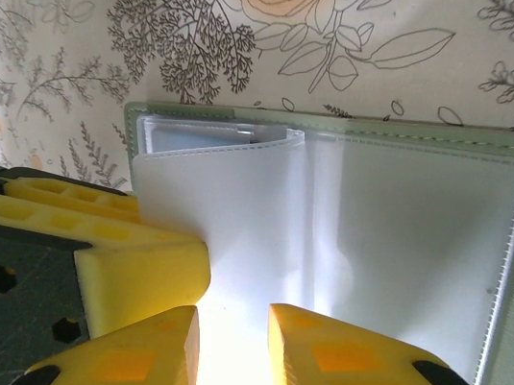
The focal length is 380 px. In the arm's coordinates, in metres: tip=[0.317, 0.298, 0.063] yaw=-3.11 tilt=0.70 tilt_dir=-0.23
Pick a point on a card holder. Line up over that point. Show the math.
Card holder: at (385, 237)
Where the gripper would land: (313, 259)
Gap right in the image ≈ 0.021 m
Gap up in the image ≈ 0.013 m
Image right, in the arm's axes = (cos(yaw), sin(yaw)) = (cos(-3.11), sin(-3.11)) = (-1.000, -0.032)
Image up, in the arm's axes = (-sin(yaw), cos(yaw)) = (0.032, -1.000)
Move = gap right * image right + gap up * image up = 0.021 * (-1.000, -0.032) + 0.013 * (0.032, -1.000) = (-0.021, -0.014) m
Target = tip + move = (0.317, 0.298) + (-0.021, -0.014) = (0.296, 0.284) m
Distance to move = sqrt((-0.021)^2 + (-0.014)^2) = 0.025 m
Lined up to begin with (within 0.02 m)? 0.025 >= 0.02, so no
